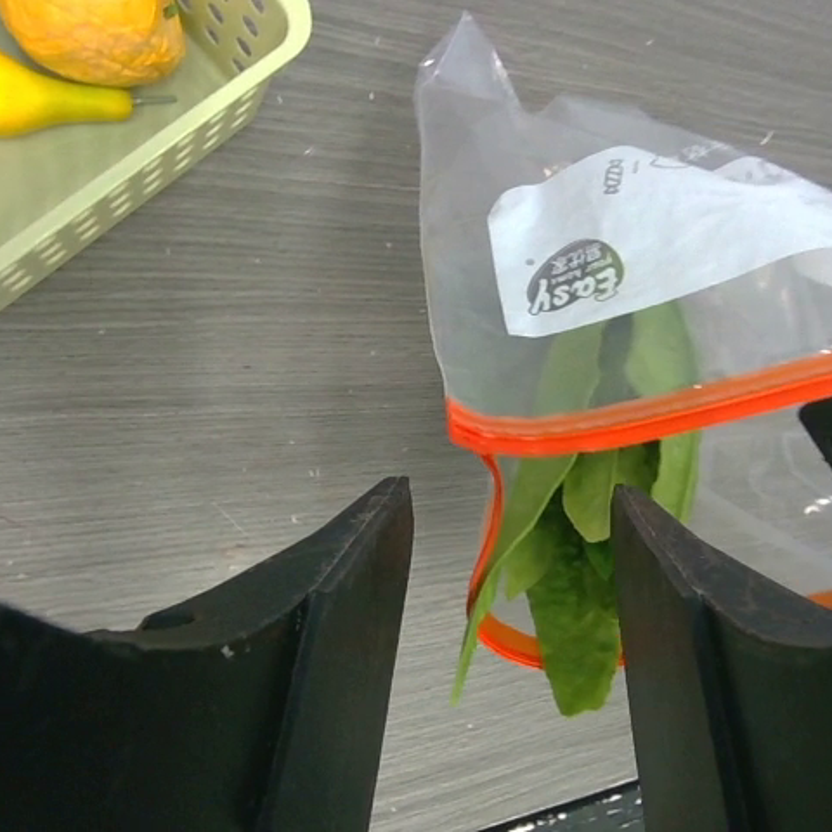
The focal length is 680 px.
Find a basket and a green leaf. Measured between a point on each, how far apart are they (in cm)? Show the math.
Basket: at (45, 181), depth ≈ 26.3 cm
Green leaf: at (574, 611), depth ≈ 22.0 cm
Difference across the image ≈ 25.6 cm
Depth difference = 26.3 - 22.0 = 4.3 cm
Distance = √(difference across the image² + depth difference²) = √(25.6² + 4.3²) = 26.0 cm
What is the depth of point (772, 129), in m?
0.439
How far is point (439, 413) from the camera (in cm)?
34.2
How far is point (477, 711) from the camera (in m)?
0.356
